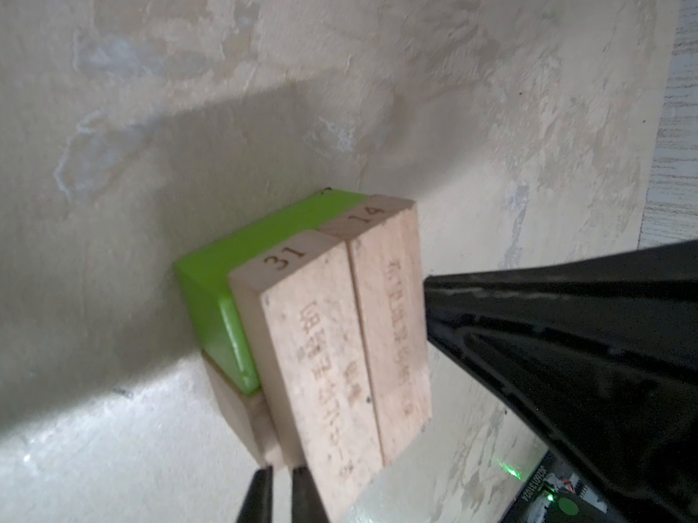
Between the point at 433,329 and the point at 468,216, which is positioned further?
the point at 468,216

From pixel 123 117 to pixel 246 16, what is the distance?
0.147ft

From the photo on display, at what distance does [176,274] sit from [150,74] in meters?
0.051

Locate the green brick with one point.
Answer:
(212,274)

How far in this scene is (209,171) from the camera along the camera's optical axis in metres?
0.103

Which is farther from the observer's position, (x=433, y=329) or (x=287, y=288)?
(x=433, y=329)

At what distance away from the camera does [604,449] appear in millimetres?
118

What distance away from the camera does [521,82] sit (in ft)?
0.724

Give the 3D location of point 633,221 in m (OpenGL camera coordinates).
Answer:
(0.306, 0.044, -0.471)

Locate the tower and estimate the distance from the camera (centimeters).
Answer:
(340,344), 9.4 centimeters

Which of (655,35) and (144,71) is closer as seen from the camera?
(144,71)

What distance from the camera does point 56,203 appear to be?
0.255ft

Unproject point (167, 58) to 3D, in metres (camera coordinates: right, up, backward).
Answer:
(-0.047, 0.049, -0.088)

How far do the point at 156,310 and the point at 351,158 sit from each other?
8.6cm

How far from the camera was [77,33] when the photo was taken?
7.3 centimetres

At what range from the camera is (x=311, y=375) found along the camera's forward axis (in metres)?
0.089

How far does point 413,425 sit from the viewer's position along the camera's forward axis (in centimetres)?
12.9

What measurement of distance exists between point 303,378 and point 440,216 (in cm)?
12.9

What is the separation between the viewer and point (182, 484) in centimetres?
12.3
